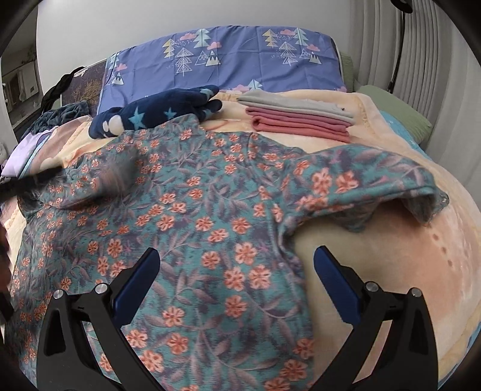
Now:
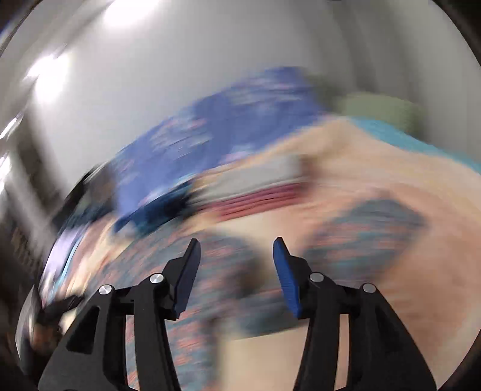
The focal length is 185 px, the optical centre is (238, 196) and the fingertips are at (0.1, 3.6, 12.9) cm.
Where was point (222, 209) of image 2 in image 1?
[263, 116]
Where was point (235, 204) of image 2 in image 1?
[280, 116]
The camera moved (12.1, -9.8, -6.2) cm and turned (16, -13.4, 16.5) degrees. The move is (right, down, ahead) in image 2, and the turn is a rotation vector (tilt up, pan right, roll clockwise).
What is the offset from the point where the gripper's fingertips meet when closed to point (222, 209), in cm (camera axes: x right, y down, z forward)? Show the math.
Same point in image 1: (263, 116)
Lens distortion: small
Corrected for the turn = (263, 116) rotated by (-16, 13.4, -16.5) degrees = (289, 160)
Parallax in x = 289 - 222 = 67 px
Pixels from centre = 289 - 238 = 51 px
Depth = (focal length · move right - pixels from centre · move ahead) / parallax = (185 · 12.1 - 51 · (-6.2)) / 67 = (2238.5 - (-316.2)) / 67 = 2554.7 / 67 = 38.1 cm
Right of the camera ≈ -3.5 cm
Down from the camera ≈ 2.7 cm
Offset = (right, down, depth) - fingertips = (-3.5, 2.7, 38.1) - (0.1, 3.6, 12.9) = (-3.6, -0.9, 25.2) cm
Would the fingertips close on that exact spot? no
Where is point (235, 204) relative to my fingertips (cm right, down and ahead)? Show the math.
Same point in image 1: (280, 116)
Lens distortion: small
Corrected for the turn = (280, 116) rotated by (-16, 13.4, -16.5) degrees = (305, 154)
Parallax in x = 305 - 235 = 70 px
Pixels from centre = 305 - 238 = 67 px
Depth = (focal length · move right - pixels from centre · move ahead) / parallax = (185 · 12.1 - 67 · (-6.2)) / 70 = (2238.5 - (-415.4)) / 70 = 2653.9 / 70 = 37.9 cm
Right of the camera = (x - centre x) · depth / focal length = (235 - 238) · 37.9 / 185 = -0.6 cm
Down from the camera = (y - centre y) · depth / focal length = (204 - 196) · 37.9 / 185 = 1.6 cm
Offset = (right, down, depth) - fingertips = (-0.6, 1.6, 37.9) - (0.1, 3.6, 12.9) = (-0.7, -2.0, 25.0) cm
Would the fingertips close on that exact spot? no
